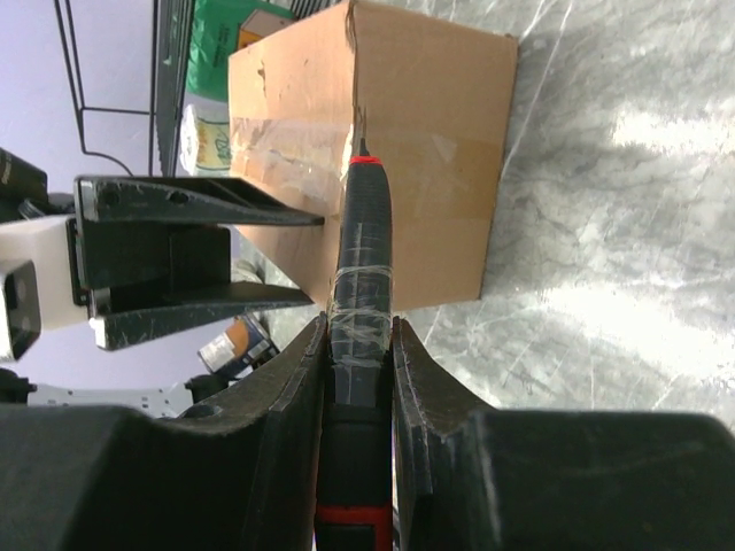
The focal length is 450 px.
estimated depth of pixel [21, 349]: 21 cm
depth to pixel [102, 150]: 78 cm
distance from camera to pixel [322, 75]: 24 cm
